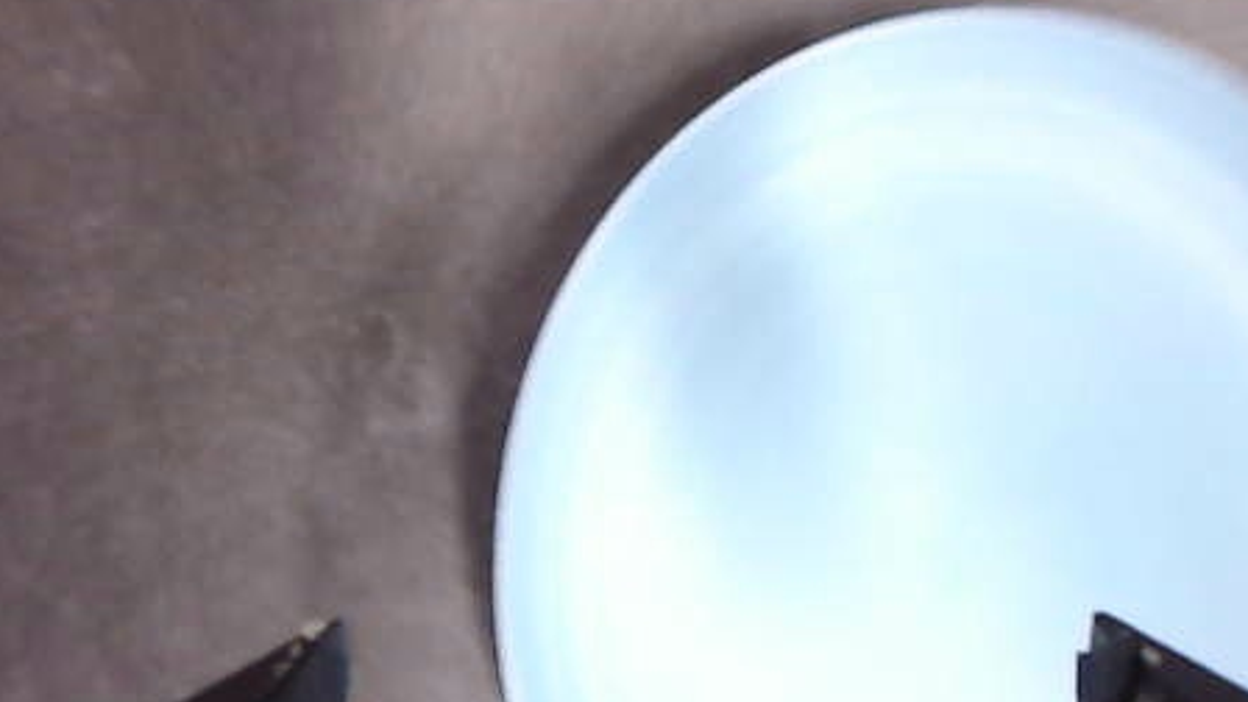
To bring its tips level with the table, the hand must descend ten centimetres.
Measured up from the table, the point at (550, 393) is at two centimetres.
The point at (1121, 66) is two centimetres above the table.
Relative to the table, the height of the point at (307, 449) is zero centimetres.
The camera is twenty-two centimetres above the table.
